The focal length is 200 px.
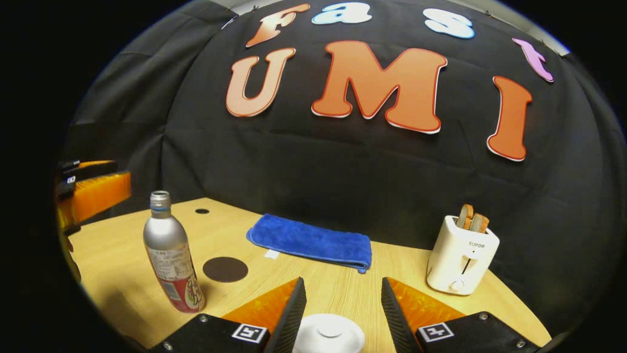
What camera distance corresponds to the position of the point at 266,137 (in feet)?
2.200

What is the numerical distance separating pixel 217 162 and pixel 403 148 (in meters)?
0.741

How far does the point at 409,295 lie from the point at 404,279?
14.22 inches

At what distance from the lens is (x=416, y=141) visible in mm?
486

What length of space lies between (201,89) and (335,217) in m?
0.966

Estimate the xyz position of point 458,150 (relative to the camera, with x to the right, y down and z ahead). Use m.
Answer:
(0.406, -0.098, 0.437)

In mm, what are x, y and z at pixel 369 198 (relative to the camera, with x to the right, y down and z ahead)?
(172, 76, 572)

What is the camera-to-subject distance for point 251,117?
26.82 inches

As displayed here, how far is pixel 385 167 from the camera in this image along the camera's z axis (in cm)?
53.6

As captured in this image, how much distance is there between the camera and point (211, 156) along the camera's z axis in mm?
799

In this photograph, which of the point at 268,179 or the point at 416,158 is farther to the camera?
the point at 268,179

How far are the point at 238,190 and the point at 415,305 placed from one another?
2.570 feet

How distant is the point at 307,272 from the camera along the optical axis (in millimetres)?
386

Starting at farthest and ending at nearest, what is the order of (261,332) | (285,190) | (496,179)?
(285,190)
(496,179)
(261,332)

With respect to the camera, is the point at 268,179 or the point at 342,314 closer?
the point at 342,314

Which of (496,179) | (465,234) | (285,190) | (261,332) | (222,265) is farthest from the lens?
(285,190)

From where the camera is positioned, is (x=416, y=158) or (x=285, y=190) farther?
(x=285, y=190)

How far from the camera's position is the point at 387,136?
52.1cm

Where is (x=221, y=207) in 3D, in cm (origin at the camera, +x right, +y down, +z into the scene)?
(-40.0, 13.5, 75.3)

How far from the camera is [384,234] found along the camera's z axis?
57.3cm

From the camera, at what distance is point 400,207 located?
1.768 ft

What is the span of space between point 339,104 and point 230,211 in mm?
598

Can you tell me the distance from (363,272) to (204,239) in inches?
17.18
